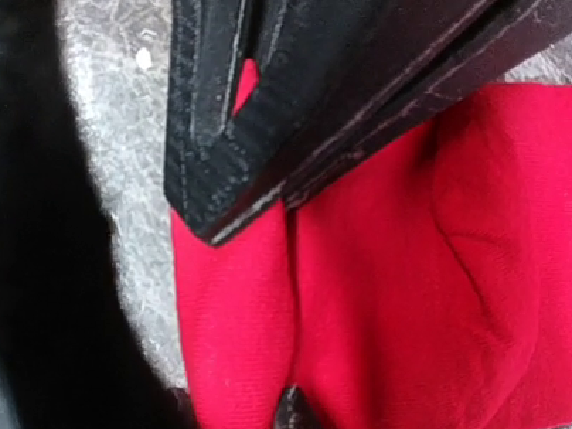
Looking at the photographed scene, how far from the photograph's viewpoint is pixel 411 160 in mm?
95

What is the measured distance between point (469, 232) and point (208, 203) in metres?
0.051

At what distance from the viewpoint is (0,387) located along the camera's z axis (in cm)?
8.9

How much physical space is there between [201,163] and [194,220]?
0.010m

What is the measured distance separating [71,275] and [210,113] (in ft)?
0.156

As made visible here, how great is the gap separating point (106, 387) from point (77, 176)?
45mm

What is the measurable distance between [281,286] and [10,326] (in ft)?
0.198

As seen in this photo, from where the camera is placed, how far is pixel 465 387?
3.35 inches

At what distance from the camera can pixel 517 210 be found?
0.092 meters

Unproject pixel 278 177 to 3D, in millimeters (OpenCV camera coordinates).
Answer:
(-1, -5, 70)

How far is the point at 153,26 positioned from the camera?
0.103 meters

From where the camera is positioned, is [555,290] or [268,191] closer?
[268,191]

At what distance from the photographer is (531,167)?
0.324ft

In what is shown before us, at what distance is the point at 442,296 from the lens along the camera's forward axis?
9.0cm

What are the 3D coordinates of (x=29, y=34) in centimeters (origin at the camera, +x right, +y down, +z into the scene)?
(-6.1, -4.5, 10.1)

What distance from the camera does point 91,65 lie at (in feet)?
0.330

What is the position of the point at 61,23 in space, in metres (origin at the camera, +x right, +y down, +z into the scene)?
(-0.052, -0.047, 0.102)

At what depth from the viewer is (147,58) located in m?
0.101

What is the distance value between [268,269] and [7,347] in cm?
6.1

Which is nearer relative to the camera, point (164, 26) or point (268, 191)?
point (268, 191)
